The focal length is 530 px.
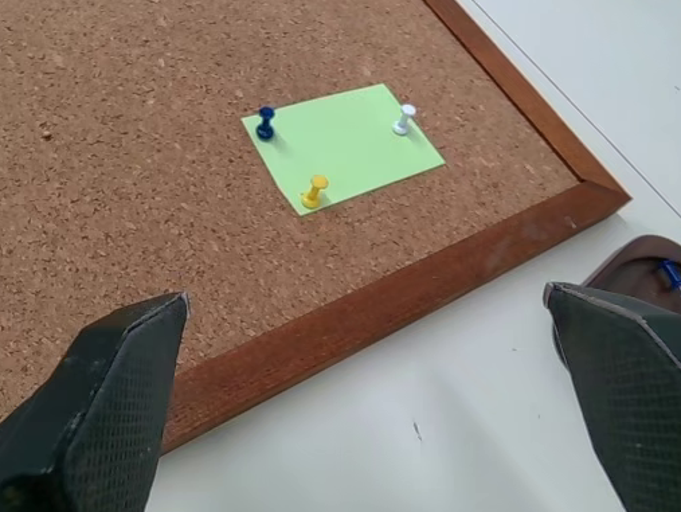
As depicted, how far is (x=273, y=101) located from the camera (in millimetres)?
225

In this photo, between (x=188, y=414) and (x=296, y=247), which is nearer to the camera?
(x=188, y=414)

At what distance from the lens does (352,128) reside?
22.9 centimetres

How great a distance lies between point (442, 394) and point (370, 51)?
16.5 cm

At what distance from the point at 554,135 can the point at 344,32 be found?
0.115 metres

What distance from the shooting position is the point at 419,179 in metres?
0.225

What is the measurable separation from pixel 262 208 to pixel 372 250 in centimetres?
4.5

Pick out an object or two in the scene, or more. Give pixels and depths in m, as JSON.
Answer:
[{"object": "green note", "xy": [344, 145], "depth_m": 0.223}]

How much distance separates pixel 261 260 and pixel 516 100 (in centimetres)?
16.2

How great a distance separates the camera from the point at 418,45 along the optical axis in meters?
0.269

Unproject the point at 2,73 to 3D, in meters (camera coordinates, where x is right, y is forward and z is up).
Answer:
(-0.135, 0.200, 0.073)

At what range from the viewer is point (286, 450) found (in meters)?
0.174

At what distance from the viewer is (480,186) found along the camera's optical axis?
0.232 metres

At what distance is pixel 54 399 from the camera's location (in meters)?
0.062

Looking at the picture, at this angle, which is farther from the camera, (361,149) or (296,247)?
(361,149)

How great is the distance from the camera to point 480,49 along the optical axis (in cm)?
27.9

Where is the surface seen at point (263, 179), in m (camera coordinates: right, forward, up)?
(-0.030, 0.204, 0.030)
